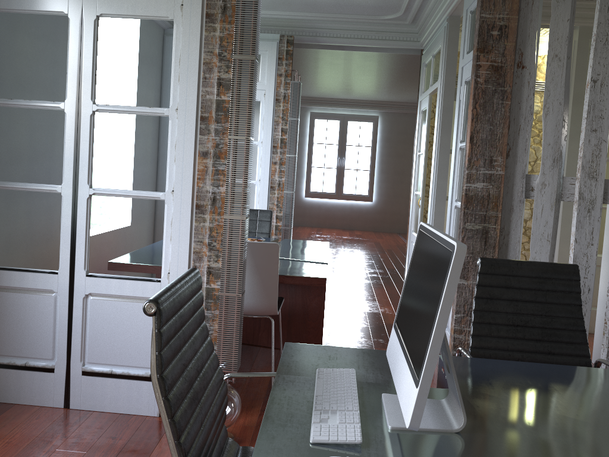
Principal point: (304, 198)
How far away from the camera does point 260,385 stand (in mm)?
3252

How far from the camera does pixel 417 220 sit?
561cm

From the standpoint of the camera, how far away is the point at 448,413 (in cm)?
137

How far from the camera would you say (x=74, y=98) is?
8.89 ft

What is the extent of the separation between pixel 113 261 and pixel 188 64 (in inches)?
43.0

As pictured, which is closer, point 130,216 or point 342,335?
point 130,216

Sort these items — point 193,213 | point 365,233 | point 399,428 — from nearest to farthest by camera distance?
point 399,428, point 193,213, point 365,233

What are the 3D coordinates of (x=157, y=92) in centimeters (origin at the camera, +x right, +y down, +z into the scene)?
(-75, -55, 270)

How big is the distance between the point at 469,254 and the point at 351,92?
883cm

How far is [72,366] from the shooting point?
110 inches

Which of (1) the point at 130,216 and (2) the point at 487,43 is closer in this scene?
(2) the point at 487,43

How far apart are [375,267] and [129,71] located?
551 centimetres

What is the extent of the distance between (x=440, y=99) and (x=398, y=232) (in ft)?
25.6

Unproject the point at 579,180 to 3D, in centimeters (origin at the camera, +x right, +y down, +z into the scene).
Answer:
(131, -9, 252)

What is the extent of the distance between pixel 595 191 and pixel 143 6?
7.88ft

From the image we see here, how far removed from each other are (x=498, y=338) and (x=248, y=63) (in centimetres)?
170

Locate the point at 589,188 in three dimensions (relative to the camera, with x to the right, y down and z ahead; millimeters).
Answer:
(1361, -48, 2514)

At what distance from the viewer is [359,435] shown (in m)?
1.21

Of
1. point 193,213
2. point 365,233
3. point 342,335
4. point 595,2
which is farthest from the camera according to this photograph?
point 365,233

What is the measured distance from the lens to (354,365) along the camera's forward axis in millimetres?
1694

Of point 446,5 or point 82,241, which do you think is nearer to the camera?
point 82,241

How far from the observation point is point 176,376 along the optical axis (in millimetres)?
1302

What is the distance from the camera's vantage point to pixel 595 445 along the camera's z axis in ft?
4.16
